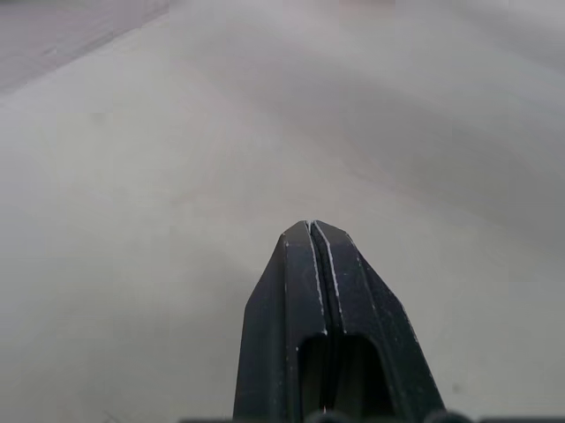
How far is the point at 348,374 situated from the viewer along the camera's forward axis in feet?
0.21

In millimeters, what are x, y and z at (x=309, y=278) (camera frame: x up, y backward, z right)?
(-13, -65, 5)

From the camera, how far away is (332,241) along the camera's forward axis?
0.07m

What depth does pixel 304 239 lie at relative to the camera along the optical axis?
3.02 inches

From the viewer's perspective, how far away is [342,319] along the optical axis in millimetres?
60

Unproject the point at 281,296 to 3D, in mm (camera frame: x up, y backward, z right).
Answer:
(-16, -65, 0)

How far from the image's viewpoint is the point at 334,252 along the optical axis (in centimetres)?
7.1

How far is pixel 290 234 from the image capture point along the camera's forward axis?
81 mm

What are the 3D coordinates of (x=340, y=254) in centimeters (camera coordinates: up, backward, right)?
(-0.9, -7.1, 1.2)

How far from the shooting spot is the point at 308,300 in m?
0.06

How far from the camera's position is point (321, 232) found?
0.08 m

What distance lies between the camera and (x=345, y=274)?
0.07 metres
